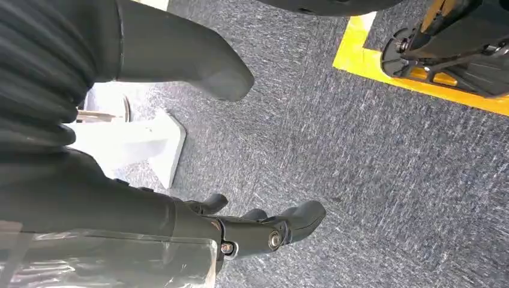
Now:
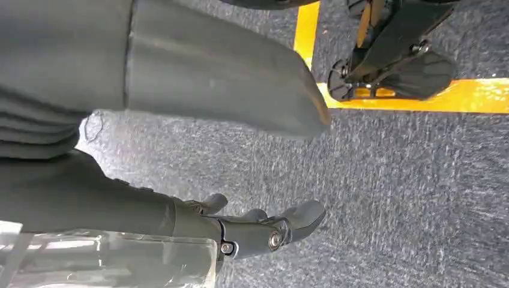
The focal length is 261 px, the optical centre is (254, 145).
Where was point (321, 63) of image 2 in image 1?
[383, 26]
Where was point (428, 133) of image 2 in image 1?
[479, 136]
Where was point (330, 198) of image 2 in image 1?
[351, 173]
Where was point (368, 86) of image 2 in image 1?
[427, 68]
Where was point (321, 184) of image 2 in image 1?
[345, 158]
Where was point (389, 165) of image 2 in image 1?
[422, 158]
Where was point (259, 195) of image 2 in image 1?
[283, 152]
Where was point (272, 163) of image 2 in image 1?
[303, 124]
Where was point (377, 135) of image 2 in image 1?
[420, 123]
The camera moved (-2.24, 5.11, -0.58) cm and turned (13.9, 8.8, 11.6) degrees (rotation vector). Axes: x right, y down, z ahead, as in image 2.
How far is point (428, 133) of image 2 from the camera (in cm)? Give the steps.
Match in image 1: (479, 136)
Lens distortion: small
Corrected for the turn = (479, 136) rotated by (-13.9, -8.8, -11.6) degrees = (418, 160)
Shift in y = 160 - 133 = 27 px
Pixels from centre = 160 - 145 = 15 px
Depth = (focal length * move down - pixels from centre * move ahead) / shift = (261 * 5.11 - 15 * (-0.58)) / 27 = (1333.71 - (-8.7)) / 27 = 1342.41 / 27 = 49.7 cm
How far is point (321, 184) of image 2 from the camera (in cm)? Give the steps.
Match in image 1: (345, 158)
Lens distortion: small
Corrected for the turn = (345, 158) rotated by (-13.9, -8.8, -11.6) degrees = (311, 206)
Shift in y = 206 - 184 = 22 px
Pixels from centre = 206 - 145 = 61 px
Depth = (focal length * move down - pixels from centre * move ahead) / shift = (261 * 5.11 - 61 * (-0.58)) / 22 = (1333.71 - (-35.38)) / 22 = 1369.09 / 22 = 62.2 cm
